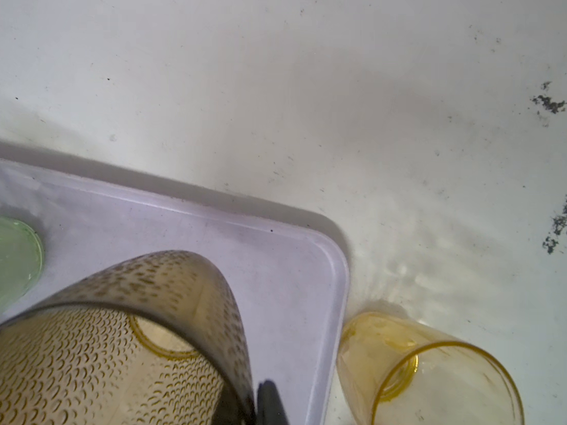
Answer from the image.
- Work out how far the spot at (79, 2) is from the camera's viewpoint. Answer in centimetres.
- approx. 23.5 centimetres
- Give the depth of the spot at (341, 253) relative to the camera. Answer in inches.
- approx. 10.2 inches
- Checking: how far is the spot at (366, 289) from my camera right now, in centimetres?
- approx. 27.6 centimetres
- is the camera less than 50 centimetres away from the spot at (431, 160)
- yep
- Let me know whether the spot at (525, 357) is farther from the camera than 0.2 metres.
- yep
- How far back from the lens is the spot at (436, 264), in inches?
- approx. 11.2 inches
